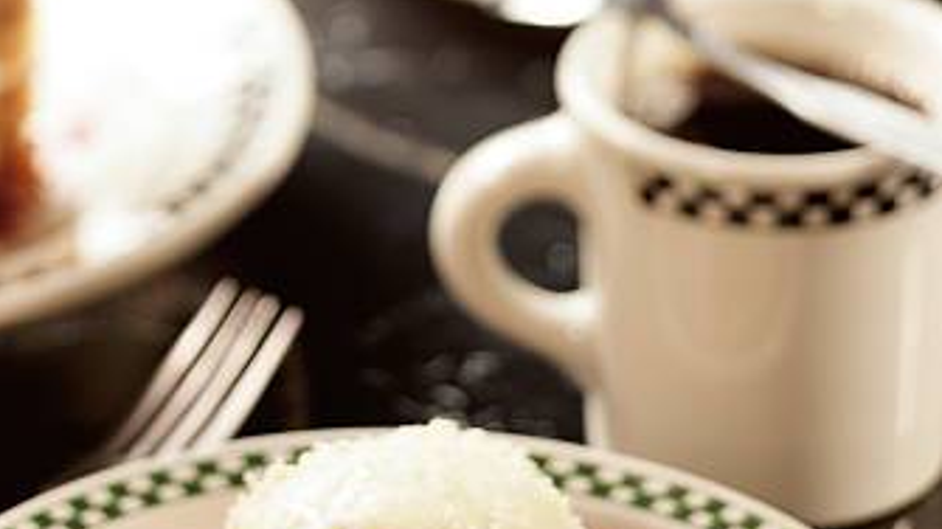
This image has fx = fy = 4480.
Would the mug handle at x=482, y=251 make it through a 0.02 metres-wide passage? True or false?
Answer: false
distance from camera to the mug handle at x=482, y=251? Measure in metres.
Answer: Its depth is about 0.923 metres.
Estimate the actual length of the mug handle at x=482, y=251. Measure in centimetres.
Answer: It's about 5.5 centimetres long.
